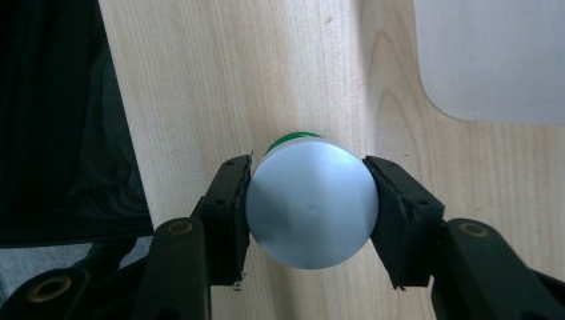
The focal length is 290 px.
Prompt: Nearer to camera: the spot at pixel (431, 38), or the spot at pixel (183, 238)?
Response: spot at pixel (183, 238)

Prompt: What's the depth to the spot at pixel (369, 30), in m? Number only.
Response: 0.142

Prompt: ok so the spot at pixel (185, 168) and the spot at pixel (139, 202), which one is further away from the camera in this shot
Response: spot at pixel (139, 202)

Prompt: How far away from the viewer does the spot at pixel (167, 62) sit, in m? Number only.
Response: 0.146

